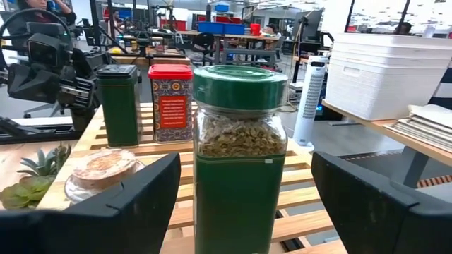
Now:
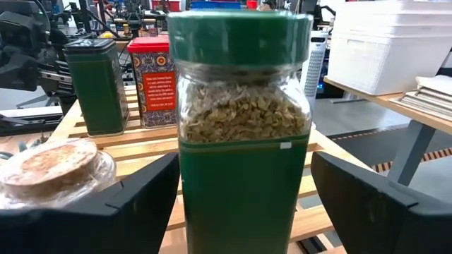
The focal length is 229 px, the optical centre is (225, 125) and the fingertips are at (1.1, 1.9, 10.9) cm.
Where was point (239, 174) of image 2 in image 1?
[240, 180]
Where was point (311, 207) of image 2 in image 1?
[295, 215]
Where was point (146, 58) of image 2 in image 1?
[163, 84]
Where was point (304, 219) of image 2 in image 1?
[289, 223]
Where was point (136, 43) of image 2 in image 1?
[156, 71]
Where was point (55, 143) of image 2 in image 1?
[104, 152]
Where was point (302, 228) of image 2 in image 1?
[287, 231]
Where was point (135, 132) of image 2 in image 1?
[149, 146]
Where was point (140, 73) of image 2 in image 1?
[158, 96]
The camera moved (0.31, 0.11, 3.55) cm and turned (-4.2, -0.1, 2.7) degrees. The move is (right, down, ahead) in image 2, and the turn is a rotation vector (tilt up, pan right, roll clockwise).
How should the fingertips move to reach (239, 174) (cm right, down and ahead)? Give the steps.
In image 1: (240, 180)
Lens distortion: small, but the shift is too small to rely on once the turn is undone
Depth ≈ 7.1 cm
Right of the camera = (x - centre x) × depth / focal length = (239 - 225) × 7.1 / 229 = 0.4 cm
Down from the camera = (y - centre y) × depth / focal length = (174 - 125) × 7.1 / 229 = 1.5 cm
From the fingertips = (right, down, depth) - fingertips = (0.4, 1.5, 7.1) - (1.1, 1.9, 10.9) = (-0.7, -0.4, -3.8) cm
Is that point where the fingertips would close? maybe
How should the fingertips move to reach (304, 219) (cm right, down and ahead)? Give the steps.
In image 1: (289, 223)
Lens distortion: small
With the camera's turn undone = (289, 223) rotated by (4.2, 0.1, -2.7) degrees = (292, 201)
Shift in y = 201 - 219 = -18 px
Pixels from centre = 201 - 125 = 76 px
Depth = (focal length × move down - pixels from centre × move ahead) / shift = (229 × 0.11 - 76 × 3.55) / (-18) = (25.19 - 269.8) / (-18) = -244.61 / (-18) = 13.6 cm
Right of the camera = (x - centre x) × depth / focal length = (304 - 225) × 13.6 / 229 = 4.7 cm
Down from the camera = (y - centre y) × depth / focal length = (219 - 125) × 13.6 / 229 = 5.6 cm
From the fingertips = (right, down, depth) - fingertips = (4.7, 5.6, 13.6) - (1.1, 1.9, 10.9) = (3.6, 3.7, 2.7) cm
Is that point where the fingertips would close? no
